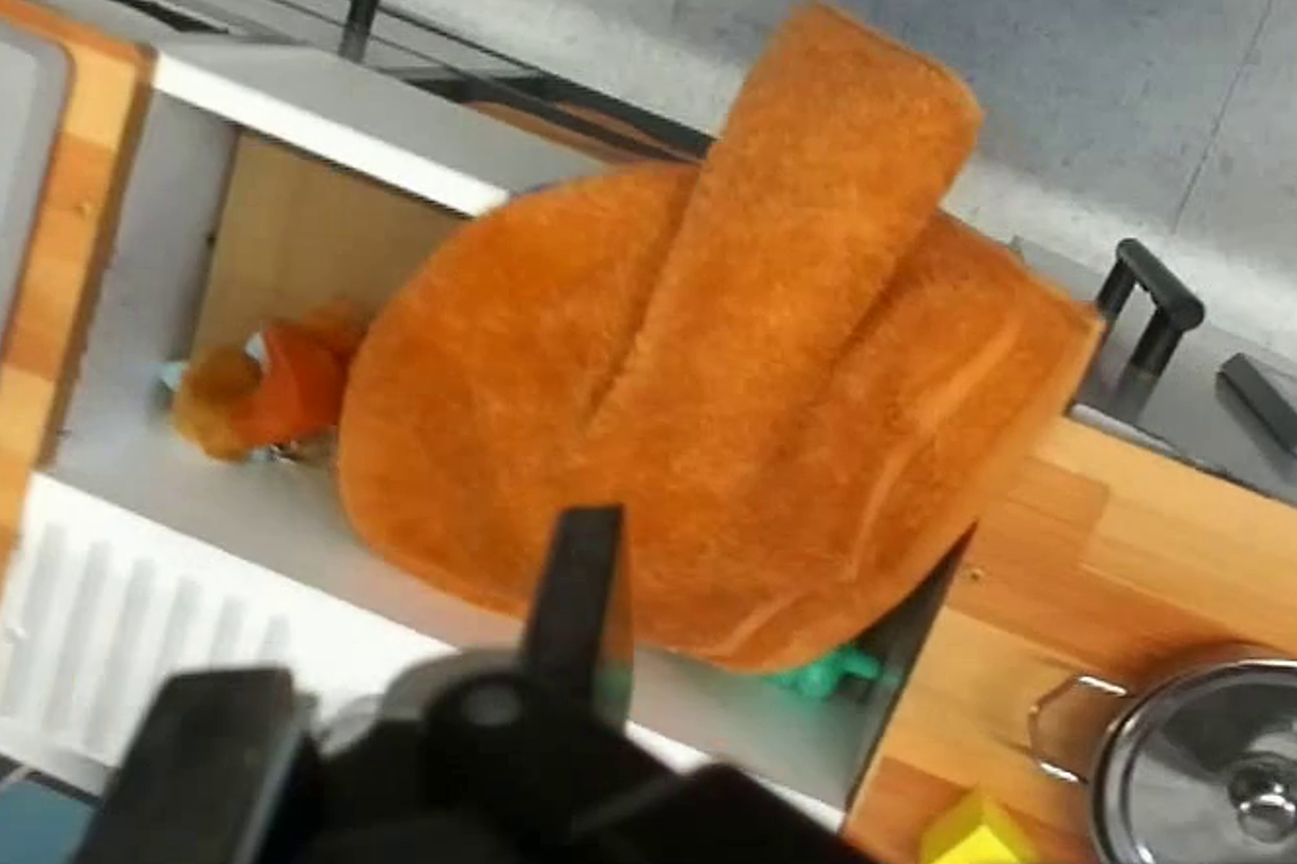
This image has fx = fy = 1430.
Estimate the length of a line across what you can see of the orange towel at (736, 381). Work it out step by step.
Physical size ≈ 23.7 cm
Endpoints: (429, 580), (970, 231)
Apparent size = √((970 − 429)² + (580 − 231)²) = 644 px
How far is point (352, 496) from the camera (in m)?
0.547
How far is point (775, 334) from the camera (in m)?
0.464
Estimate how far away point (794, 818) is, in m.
0.095
